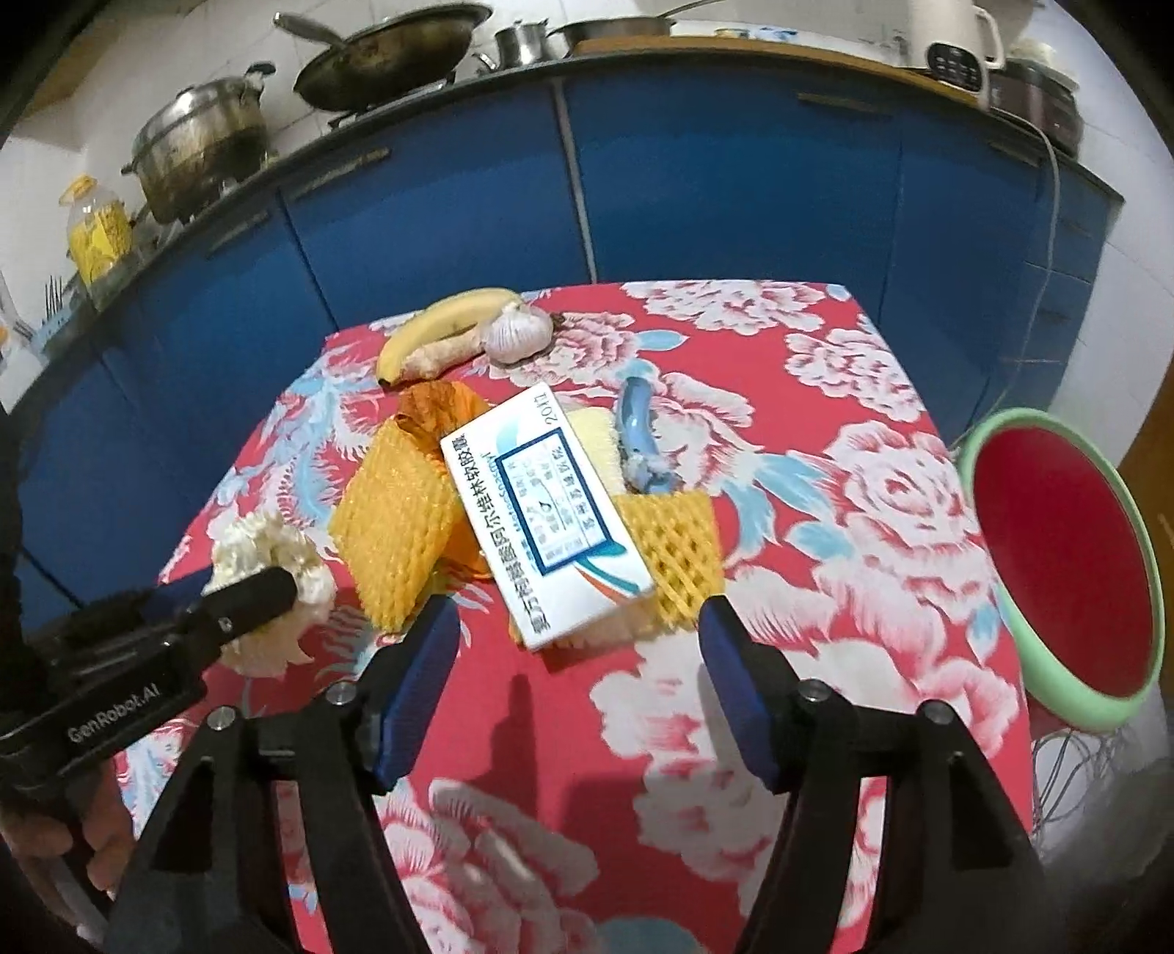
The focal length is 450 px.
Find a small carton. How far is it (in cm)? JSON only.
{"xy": [569, 568], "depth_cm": 15.2}
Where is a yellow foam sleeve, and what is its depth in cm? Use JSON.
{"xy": [397, 514], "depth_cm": 19.0}
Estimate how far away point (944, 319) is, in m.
0.57
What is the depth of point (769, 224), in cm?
49.2
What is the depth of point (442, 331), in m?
0.36
